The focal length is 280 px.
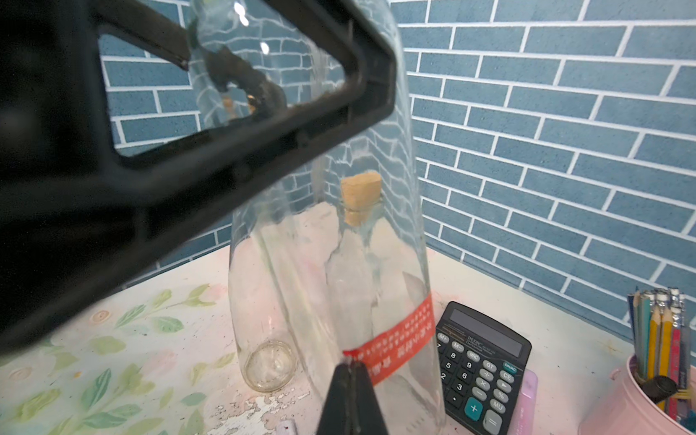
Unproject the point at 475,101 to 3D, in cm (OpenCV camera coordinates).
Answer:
(24.6, -20.9, 55.0)

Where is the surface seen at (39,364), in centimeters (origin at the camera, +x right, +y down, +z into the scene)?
(-40.6, 18.0, 36.6)

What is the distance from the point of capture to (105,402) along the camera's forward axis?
33.5cm

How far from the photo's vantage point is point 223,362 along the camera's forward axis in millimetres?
392

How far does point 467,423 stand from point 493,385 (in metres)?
0.062

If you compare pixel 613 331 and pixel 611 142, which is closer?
pixel 611 142

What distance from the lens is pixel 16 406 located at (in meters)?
0.323

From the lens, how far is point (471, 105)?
55.6 centimetres

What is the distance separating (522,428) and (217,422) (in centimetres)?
35.9

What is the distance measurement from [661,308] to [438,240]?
0.431 metres

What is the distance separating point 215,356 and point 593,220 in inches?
24.94

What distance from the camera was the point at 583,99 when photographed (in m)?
0.447

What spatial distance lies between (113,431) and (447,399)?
389 millimetres

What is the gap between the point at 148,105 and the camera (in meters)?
0.487

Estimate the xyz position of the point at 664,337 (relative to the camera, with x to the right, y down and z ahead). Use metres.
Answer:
(0.300, 0.105, 0.273)

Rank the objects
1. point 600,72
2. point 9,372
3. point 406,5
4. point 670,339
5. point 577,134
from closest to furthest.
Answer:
point 670,339 < point 9,372 < point 600,72 < point 577,134 < point 406,5

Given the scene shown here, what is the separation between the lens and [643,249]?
45.3 cm

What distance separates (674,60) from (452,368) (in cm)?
48.5

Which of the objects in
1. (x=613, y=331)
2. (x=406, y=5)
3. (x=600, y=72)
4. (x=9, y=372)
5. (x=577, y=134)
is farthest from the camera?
(x=406, y=5)

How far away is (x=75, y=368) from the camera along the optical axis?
366 mm

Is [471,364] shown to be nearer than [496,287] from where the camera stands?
Yes

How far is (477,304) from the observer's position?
531 millimetres

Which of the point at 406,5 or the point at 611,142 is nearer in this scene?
the point at 611,142
